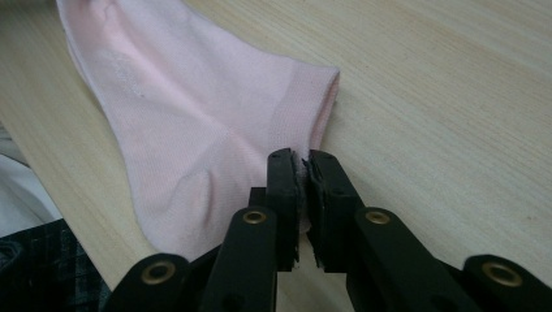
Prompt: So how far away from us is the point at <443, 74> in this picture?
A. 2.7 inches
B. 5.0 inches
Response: B

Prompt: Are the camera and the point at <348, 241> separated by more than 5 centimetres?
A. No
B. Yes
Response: B

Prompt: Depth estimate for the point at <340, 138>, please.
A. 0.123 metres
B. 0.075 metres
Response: A

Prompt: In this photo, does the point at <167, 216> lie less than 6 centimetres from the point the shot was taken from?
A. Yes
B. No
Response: B

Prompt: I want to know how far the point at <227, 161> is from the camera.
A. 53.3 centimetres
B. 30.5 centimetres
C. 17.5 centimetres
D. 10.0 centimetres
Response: D

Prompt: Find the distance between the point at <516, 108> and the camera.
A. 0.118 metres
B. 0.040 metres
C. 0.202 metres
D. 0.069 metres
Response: A

